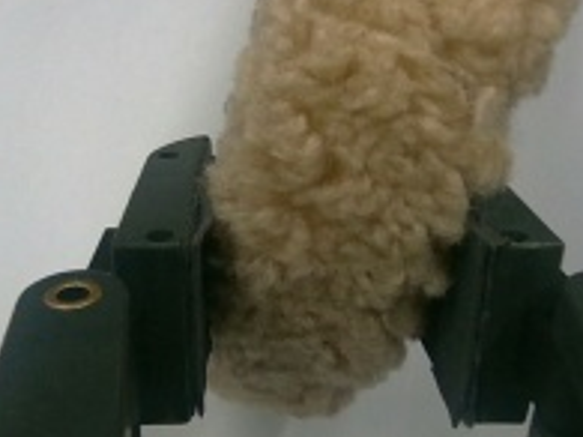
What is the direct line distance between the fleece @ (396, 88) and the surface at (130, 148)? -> approx. 12.9 centimetres
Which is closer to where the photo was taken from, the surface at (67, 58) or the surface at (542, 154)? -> the surface at (542, 154)
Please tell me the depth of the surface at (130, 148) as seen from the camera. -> approx. 19.8 centimetres
